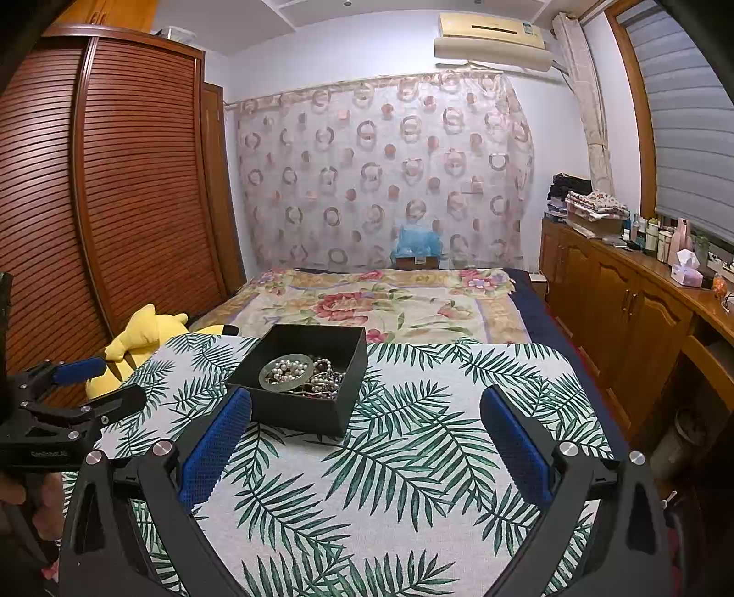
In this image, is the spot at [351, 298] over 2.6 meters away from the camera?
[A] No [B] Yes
A

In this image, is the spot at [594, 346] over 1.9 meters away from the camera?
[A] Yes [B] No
B

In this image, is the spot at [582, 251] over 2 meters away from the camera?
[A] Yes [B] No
B

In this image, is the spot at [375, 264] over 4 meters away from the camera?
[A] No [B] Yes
A

